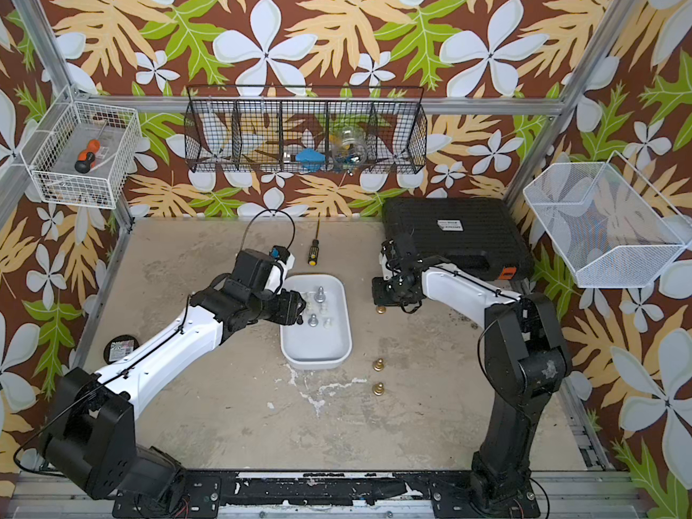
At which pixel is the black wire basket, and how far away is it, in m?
(260, 129), 0.995 m
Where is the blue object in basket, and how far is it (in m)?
(310, 159), 0.975 m
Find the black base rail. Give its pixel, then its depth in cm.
(447, 494), 75.6 cm
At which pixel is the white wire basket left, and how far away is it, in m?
(80, 154), 0.817 m
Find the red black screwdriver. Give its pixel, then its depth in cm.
(85, 158), 80.7 cm
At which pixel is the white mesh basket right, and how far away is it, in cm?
(609, 229), 83.0 cm
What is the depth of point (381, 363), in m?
0.915
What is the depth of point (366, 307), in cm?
102.6
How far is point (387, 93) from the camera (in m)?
0.946
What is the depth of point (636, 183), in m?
0.758
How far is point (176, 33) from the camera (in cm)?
84.0
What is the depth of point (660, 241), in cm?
70.7
